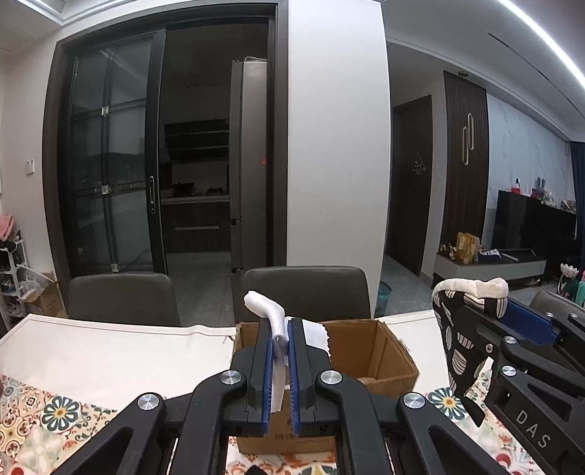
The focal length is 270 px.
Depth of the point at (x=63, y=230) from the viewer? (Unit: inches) It's about 51.3 in away.
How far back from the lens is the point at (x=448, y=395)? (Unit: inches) 15.1 in or so.
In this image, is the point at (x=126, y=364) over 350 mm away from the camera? yes
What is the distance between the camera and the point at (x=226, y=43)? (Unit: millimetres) About 2065 mm.
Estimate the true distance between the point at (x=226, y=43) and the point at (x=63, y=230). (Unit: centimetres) It comes to 218.9 cm.
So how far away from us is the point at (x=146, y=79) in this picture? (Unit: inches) Somewhere near 47.5 in.
